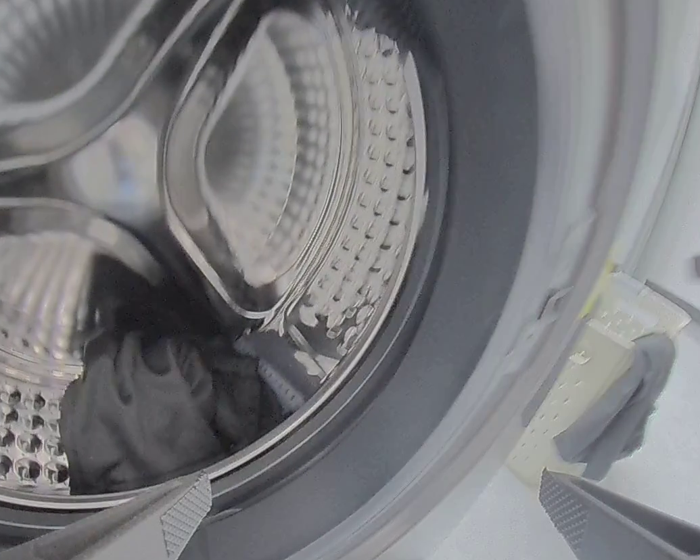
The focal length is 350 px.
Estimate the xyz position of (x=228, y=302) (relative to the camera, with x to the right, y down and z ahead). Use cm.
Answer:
(-14.0, 2.5, 39.3)

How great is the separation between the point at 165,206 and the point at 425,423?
28.6 cm

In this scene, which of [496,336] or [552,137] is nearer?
[552,137]

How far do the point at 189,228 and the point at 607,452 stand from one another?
0.627 metres

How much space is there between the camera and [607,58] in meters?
0.100

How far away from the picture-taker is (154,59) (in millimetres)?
245

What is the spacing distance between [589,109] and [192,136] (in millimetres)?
303

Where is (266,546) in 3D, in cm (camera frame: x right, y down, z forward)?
(-5.0, 15.2, 16.7)

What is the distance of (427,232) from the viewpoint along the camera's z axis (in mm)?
178

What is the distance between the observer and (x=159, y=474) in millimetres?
204

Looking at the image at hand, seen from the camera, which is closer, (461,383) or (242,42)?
(461,383)

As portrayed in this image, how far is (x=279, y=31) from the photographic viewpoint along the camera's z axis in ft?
1.006

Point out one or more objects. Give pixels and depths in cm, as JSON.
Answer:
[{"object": "grey garment", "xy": [617, 414], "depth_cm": 39.5}, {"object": "dark garment", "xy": [137, 406], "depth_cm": 21.9}]

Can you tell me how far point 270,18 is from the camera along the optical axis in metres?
0.296

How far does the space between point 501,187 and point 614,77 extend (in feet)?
0.227

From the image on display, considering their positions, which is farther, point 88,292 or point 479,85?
point 88,292

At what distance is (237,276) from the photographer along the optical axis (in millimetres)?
392

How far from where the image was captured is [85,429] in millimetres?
193
